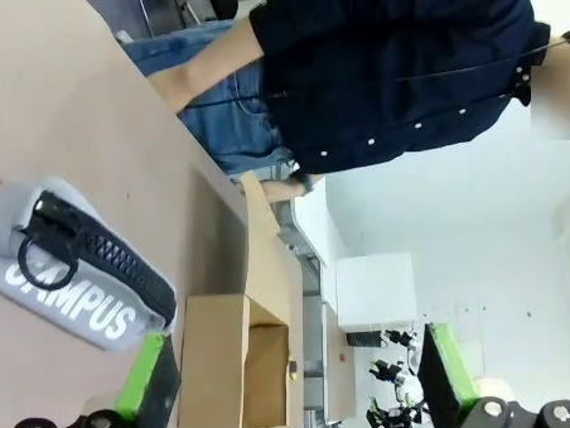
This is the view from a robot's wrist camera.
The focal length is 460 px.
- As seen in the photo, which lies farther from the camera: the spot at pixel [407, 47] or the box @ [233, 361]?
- The spot at pixel [407, 47]
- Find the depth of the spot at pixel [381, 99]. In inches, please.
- 29.9 inches
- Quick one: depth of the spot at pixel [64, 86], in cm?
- 39.9 centimetres
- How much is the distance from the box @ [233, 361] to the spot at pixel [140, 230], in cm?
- 20.4 centimetres
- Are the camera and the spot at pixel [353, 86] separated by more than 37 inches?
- No
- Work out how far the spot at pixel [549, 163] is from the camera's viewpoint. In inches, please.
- 105.5 inches
